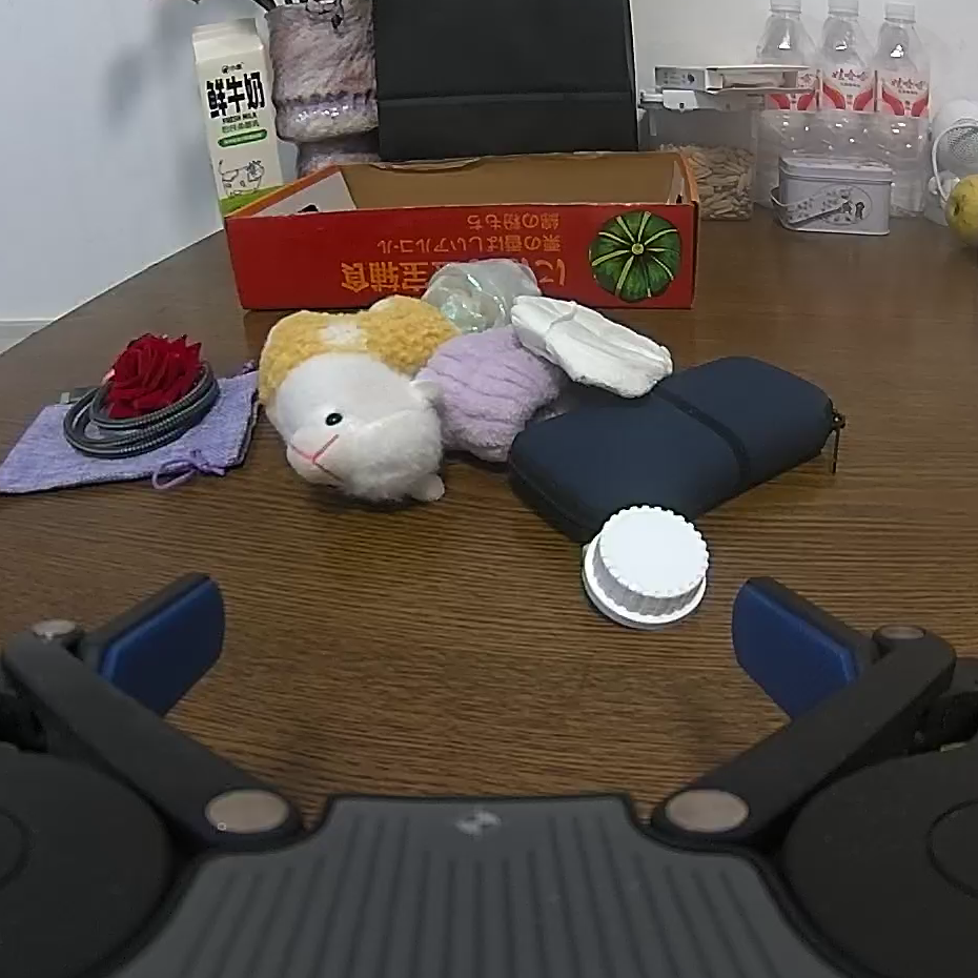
> Would cropping away the left half of this picture keep the red rose at (153, 371) in view?
a) no b) yes
a
> Would a small pan to the right move the red rose at (153, 371) closer to the edge of the picture?
a) no b) yes
b
